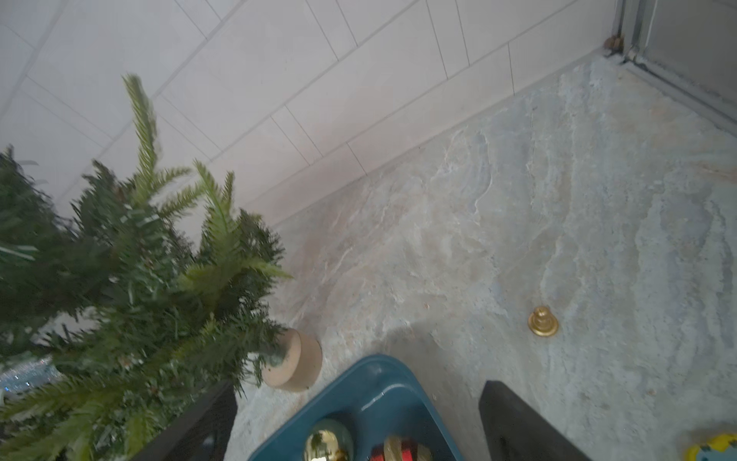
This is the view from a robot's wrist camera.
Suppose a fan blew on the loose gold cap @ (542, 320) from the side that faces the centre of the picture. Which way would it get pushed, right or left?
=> right
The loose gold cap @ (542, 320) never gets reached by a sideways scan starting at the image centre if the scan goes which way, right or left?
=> left
